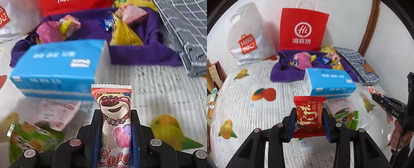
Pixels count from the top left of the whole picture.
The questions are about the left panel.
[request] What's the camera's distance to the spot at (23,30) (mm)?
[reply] 454 mm or so.
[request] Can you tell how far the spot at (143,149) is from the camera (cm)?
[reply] It's 7.1 cm away.
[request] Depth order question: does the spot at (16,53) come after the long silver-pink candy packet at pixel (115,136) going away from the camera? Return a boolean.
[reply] true
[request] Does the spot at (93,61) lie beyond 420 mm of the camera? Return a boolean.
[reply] false
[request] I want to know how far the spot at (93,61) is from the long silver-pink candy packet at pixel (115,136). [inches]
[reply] It comes to 4.7 in.
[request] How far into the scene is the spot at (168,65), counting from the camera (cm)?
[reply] 24.5 cm or so.
